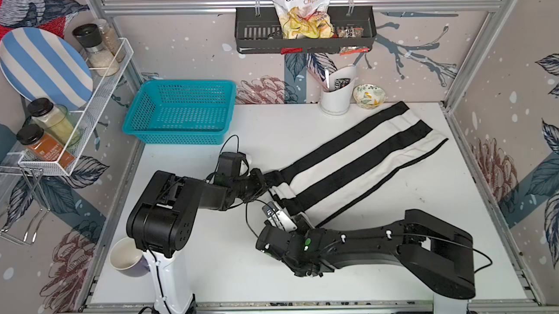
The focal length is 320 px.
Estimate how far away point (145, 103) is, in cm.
117.5
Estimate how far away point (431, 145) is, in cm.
108.2
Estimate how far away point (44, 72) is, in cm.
71.9
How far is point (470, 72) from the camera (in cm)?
112.4
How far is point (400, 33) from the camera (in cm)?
107.7
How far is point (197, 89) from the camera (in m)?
1.187
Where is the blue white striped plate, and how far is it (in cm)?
(41, 64), 72.9 cm
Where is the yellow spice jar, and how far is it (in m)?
(54, 118), 0.656 m
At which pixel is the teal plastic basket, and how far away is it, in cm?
(160, 112), 123.0 cm
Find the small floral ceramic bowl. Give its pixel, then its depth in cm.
(366, 95), 126.0 cm
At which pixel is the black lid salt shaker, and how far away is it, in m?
(89, 36), 0.794 m
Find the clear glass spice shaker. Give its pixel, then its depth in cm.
(109, 37), 86.5 cm
